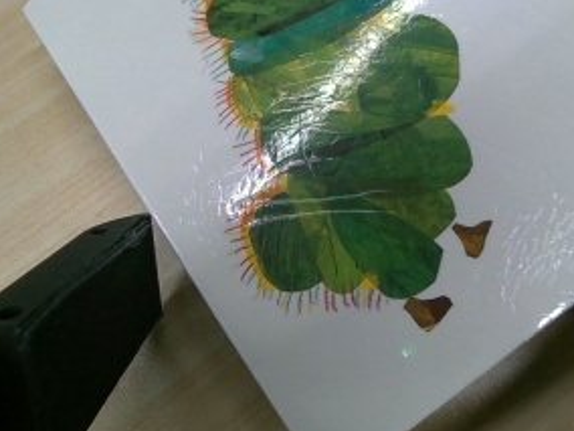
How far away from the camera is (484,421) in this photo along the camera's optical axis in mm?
88

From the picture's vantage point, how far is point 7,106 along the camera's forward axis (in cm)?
12.7

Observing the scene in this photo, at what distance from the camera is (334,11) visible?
90mm

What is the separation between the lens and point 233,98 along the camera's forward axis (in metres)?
0.095

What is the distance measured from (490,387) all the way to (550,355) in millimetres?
15

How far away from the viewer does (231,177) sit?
0.302ft

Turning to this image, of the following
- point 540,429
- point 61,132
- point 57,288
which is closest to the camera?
point 57,288

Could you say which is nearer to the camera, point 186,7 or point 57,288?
point 57,288

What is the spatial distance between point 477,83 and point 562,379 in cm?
6.5

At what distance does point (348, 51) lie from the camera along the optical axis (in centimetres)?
8.8

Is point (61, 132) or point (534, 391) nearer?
point (534, 391)

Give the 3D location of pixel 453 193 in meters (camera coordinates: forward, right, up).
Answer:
(0.077, 0.030, 0.004)

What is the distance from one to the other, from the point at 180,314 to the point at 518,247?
0.073m

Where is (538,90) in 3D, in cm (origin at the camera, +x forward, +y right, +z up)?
(7.5, 4.5, 2.3)

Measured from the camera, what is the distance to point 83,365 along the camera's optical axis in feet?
0.227

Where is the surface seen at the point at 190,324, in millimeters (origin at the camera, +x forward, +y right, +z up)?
(102, -21, -25)

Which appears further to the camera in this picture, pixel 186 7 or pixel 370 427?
pixel 186 7

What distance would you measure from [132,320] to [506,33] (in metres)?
0.086

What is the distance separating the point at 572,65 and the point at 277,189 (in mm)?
59

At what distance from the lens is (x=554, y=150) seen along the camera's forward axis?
0.072 m

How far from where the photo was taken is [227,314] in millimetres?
87

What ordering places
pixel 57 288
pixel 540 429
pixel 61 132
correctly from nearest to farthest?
1. pixel 57 288
2. pixel 540 429
3. pixel 61 132

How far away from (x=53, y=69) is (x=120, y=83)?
0.125 feet
